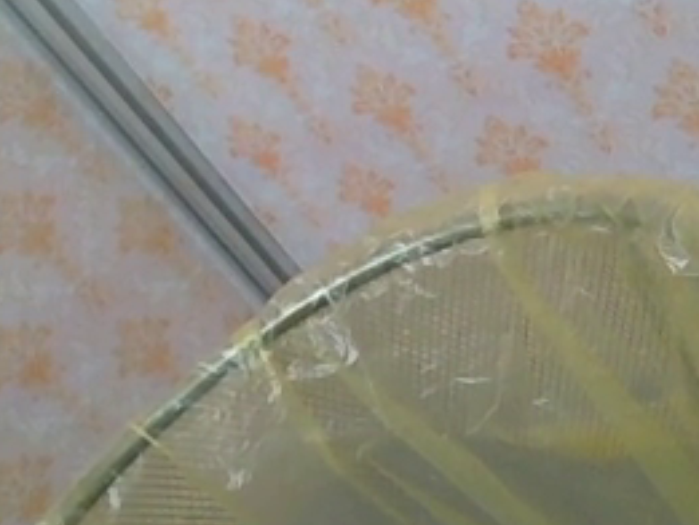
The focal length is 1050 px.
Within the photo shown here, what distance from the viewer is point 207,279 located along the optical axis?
89.5 cm

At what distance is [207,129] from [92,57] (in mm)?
93

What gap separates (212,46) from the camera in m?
0.784

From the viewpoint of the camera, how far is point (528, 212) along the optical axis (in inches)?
12.32

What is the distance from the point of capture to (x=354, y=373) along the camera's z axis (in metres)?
0.369

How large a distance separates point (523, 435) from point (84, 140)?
1.841ft

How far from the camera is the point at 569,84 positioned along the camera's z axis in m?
0.629

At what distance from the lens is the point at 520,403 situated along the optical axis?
359 millimetres

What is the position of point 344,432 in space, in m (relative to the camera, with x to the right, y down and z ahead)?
(-0.001, 0.060, 0.373)

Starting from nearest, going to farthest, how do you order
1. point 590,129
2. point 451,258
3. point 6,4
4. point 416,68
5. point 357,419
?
point 451,258 < point 357,419 < point 590,129 < point 416,68 < point 6,4

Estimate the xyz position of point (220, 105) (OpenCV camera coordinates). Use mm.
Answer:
(-91, -114, 825)

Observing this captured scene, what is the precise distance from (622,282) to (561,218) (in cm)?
2.6

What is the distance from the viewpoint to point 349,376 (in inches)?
14.54

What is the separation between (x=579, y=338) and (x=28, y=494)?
0.554 metres

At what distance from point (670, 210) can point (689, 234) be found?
0.011 meters

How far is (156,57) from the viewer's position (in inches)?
32.47

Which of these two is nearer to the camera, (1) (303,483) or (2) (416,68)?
(1) (303,483)

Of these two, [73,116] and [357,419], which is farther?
[73,116]

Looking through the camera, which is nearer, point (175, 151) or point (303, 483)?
point (303, 483)

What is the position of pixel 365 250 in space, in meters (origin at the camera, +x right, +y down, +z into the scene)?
(0.006, -0.004, 0.358)

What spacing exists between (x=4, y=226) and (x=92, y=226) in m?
0.065

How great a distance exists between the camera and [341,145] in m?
0.782

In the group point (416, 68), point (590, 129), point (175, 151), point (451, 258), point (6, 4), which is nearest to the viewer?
point (451, 258)
